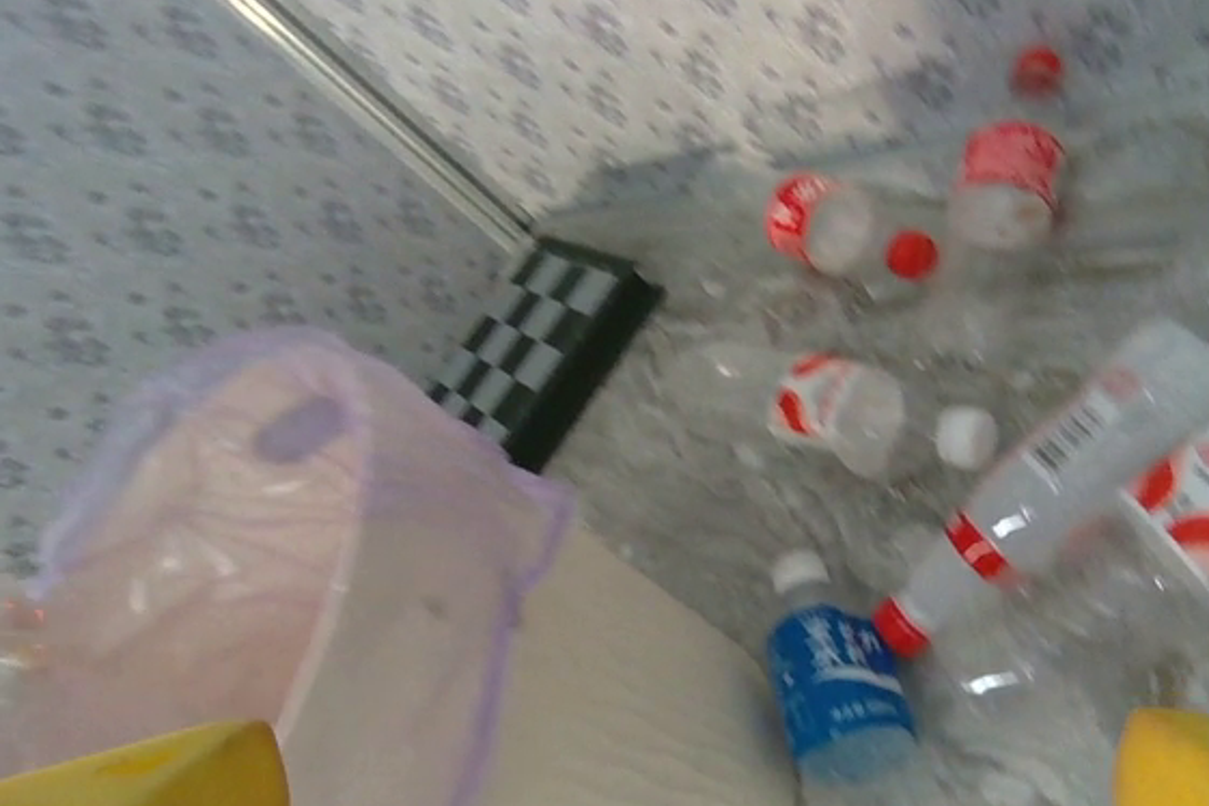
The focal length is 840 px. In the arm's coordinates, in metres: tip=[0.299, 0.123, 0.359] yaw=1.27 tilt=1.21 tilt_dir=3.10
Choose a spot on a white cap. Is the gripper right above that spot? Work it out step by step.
White cap: pixel (964, 436)
Where the gripper would land: below the image
Error right in the image: about -0.021 m
Error up in the image: about 0.247 m
Image right, in the arm's axes = (cos(yaw), sin(yaw)) = (cos(1.27), sin(1.27)) = (0.296, 0.955)
Image up, in the arm's axes = (-sin(yaw), cos(yaw)) = (-0.955, 0.296)
Move = error right * image right + error up * image up = -0.021 * (0.296, 0.955) + 0.247 * (-0.955, 0.296) = (-0.242, 0.053) m
New position = tip + move = (0.299, 0.123) + (-0.242, 0.053) = (0.057, 0.176) m
Length of the move = sqrt((-0.242)^2 + 0.053^2) = 0.248 m
Lined up (within 0.02 m)? 0.248 >= 0.02, so no
